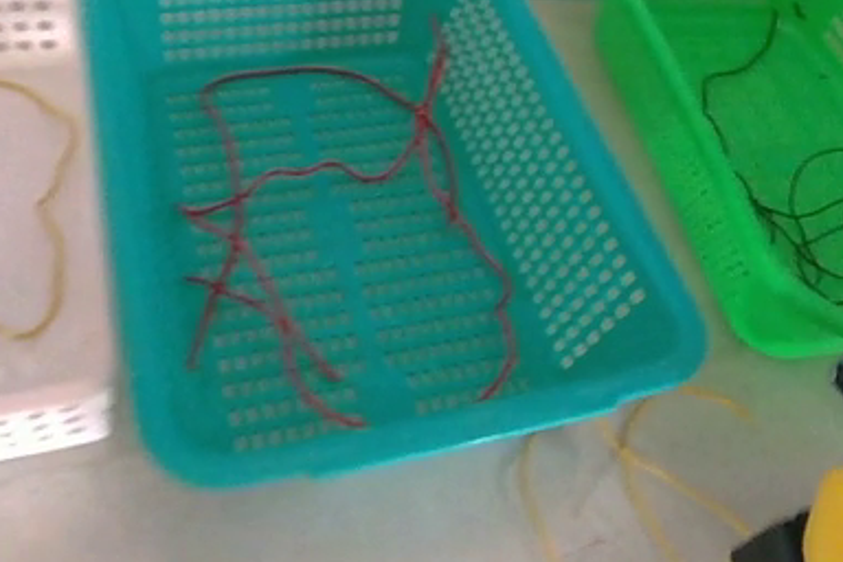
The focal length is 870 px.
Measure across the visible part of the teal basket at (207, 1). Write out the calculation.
Physical size ≈ 25.7 cm
Edge pixels: (109, 213), (606, 151)
Size in pixels = √((606 - 109)² + (213 - 151)²) = 501 px
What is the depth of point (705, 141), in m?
0.493
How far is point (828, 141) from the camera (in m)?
0.649
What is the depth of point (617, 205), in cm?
44.3
